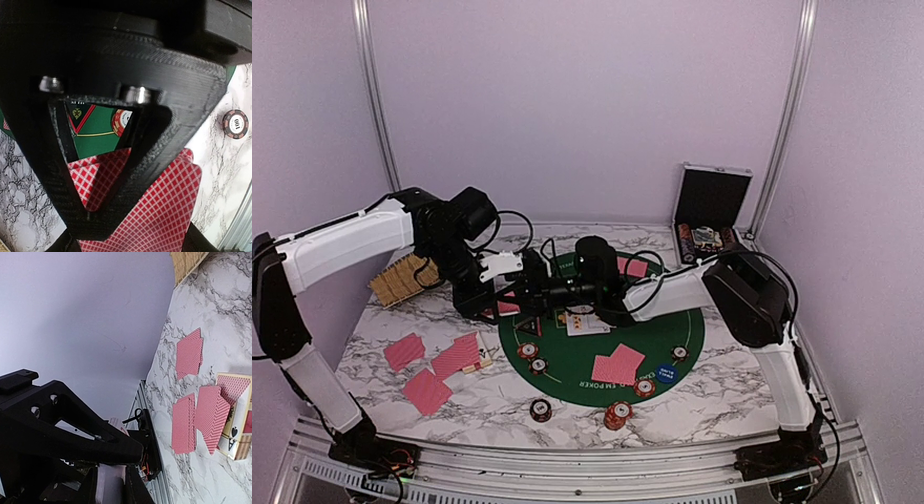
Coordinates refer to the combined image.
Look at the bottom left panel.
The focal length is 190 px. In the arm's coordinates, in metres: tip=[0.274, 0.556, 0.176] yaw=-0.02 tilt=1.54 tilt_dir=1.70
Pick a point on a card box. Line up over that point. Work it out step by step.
Card box: pixel (239, 412)
Going straight down, the gripper lands at: (112, 474)
Offset right in the picture ≈ -0.001 m
Offset up in the picture ≈ 0.067 m
Picture right, in the arm's axes = (cos(yaw), sin(yaw)) = (cos(-0.02), sin(-0.02)) = (1.000, -0.020)
Picture up, in the arm's axes = (-sin(yaw), cos(yaw)) = (0.020, 1.000)
Move = offset right × picture right + offset up × picture up = -0.001 × (1.000, -0.020) + 0.067 × (0.020, 1.000) = (0.000, 0.067) m
Goal = tip + move = (0.274, 0.556) + (0.000, 0.067) = (0.274, 0.623) m
Length of the move = √(0.000² + 0.067²) = 0.067 m
Lined up before the move (within 0.02 m)? 0.067 ≥ 0.02, so no
